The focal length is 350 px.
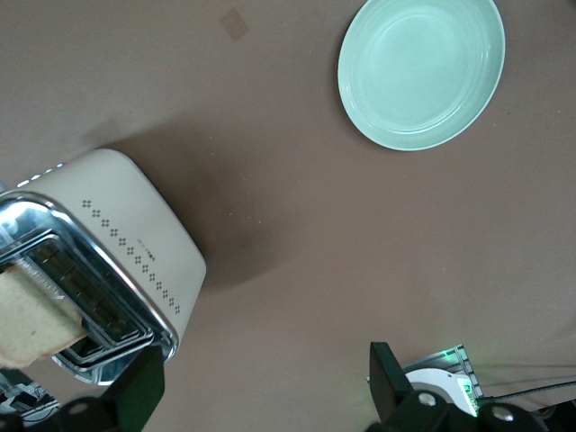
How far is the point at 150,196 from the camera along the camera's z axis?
1.541 feet

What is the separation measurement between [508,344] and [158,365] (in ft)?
2.323

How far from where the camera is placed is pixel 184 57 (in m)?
0.432

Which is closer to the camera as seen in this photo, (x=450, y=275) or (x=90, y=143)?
(x=90, y=143)

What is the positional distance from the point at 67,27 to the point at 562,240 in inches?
30.05

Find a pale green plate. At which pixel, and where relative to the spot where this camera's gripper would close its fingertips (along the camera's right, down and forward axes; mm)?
(422, 71), offset (176, -249, 274)

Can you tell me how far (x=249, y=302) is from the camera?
604mm

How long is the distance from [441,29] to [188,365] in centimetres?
68.8

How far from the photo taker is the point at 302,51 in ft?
1.412

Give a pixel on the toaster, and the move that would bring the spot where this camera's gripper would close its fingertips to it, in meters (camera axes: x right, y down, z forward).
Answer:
(136, 244), offset (-0.167, -0.034, 0.235)

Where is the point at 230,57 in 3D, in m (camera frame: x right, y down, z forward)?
(-0.075, -0.203, 0.432)

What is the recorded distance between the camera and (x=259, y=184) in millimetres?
507

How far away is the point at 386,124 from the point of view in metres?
0.461

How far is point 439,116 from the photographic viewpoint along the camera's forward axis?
1.508ft

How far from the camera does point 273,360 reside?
667mm

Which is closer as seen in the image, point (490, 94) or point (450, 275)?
point (490, 94)

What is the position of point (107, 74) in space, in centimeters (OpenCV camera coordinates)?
(-23.3, -18.5, 44.0)

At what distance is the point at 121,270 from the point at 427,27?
44.8 centimetres

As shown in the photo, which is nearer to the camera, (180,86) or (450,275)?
(180,86)
